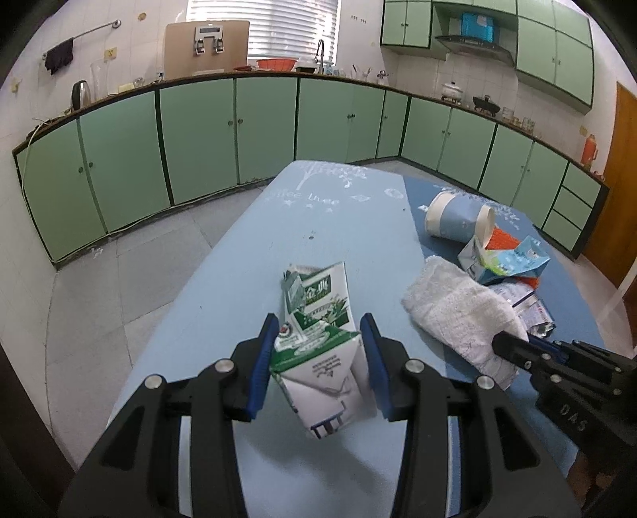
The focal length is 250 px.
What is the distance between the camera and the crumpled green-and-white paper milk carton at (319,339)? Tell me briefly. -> It's about 10 centimeters away.
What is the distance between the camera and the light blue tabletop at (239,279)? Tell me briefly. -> It's about 22 centimeters away.
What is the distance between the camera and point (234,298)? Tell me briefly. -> It's about 20 centimeters away.
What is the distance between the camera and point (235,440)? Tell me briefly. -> It's about 11 centimeters away.
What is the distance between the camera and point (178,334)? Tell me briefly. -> It's about 16 centimeters away.
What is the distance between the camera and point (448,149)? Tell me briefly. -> It's about 196 centimeters away.
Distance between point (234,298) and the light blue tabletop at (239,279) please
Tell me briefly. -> roughly 2 centimeters
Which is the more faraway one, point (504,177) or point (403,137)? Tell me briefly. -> Point (403,137) is the more distant one.
